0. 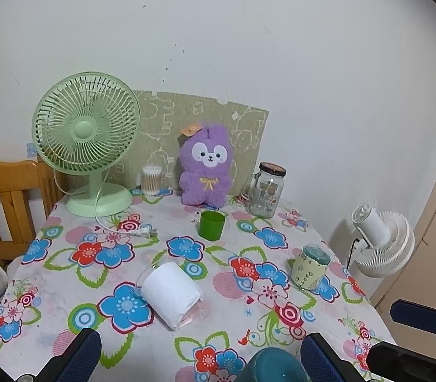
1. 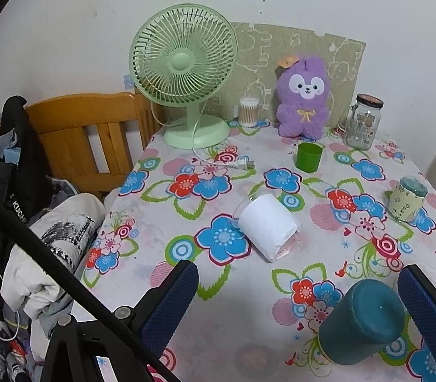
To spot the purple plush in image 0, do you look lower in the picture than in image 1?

Yes

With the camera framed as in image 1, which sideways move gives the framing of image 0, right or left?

Right

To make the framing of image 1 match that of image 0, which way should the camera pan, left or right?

Right

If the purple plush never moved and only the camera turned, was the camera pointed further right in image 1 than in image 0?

No

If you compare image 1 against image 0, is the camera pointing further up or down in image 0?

Up

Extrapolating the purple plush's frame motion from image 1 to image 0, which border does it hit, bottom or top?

Bottom

